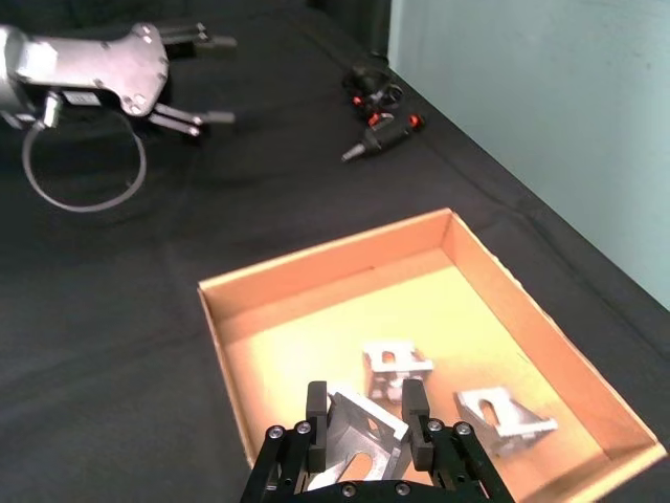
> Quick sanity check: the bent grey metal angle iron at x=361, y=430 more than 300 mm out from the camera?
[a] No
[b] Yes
[a] No
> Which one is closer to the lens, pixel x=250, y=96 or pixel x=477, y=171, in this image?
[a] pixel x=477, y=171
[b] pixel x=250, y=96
[a] pixel x=477, y=171
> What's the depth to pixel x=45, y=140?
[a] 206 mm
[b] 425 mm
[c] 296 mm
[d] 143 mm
[b] 425 mm
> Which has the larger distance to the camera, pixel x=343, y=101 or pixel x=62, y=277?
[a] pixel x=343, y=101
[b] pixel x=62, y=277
[a] pixel x=343, y=101
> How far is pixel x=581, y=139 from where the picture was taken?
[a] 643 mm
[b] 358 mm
[a] 643 mm
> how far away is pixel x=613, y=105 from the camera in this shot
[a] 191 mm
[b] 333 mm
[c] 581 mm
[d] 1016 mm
[c] 581 mm
